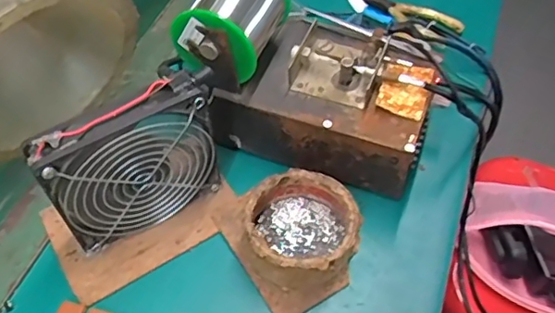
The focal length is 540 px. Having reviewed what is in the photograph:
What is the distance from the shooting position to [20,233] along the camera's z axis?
44.1 centimetres

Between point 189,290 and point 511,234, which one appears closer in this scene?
point 189,290

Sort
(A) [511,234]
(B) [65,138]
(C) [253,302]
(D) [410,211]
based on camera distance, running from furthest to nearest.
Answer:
(A) [511,234]
(D) [410,211]
(C) [253,302]
(B) [65,138]

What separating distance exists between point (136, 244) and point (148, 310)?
0.059 metres

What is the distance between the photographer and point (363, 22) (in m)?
0.570

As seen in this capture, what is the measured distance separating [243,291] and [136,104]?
0.158 metres

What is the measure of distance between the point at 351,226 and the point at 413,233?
0.079m

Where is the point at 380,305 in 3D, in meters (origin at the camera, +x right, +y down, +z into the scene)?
(0.076, 0.109, 0.397)

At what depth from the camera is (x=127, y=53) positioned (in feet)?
1.574

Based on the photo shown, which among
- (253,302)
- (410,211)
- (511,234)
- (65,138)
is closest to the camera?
(65,138)

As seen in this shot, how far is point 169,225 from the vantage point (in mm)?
441

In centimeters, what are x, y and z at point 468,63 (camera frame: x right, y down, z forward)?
(18.8, -9.2, 53.4)

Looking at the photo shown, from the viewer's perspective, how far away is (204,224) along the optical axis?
1.441 ft

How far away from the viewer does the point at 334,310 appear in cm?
39.6

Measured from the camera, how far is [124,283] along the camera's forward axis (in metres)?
0.410

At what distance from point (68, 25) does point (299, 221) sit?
10.32 inches

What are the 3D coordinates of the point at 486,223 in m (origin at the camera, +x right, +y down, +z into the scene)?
(0.261, 0.084, 0.676)

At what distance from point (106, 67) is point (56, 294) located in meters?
0.195

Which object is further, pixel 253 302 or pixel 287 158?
pixel 287 158

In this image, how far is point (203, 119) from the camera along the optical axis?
0.386 metres

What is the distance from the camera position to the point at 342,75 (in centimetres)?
43.1

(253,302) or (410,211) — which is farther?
(410,211)

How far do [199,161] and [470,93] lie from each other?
0.885 ft
